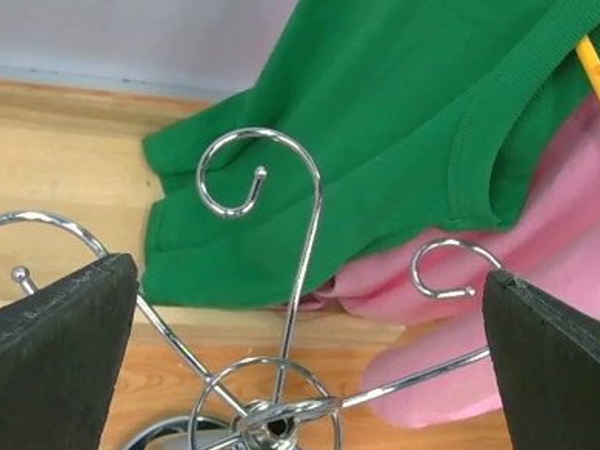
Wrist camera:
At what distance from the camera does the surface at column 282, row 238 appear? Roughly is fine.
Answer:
0.45 meters
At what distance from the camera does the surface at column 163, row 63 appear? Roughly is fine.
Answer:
0.67 meters
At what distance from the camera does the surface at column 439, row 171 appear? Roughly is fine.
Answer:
0.32 meters
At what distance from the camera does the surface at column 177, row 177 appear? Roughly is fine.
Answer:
0.62 meters
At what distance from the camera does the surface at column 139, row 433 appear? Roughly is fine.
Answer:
0.49 meters
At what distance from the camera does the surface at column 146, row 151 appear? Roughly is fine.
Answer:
0.63 meters
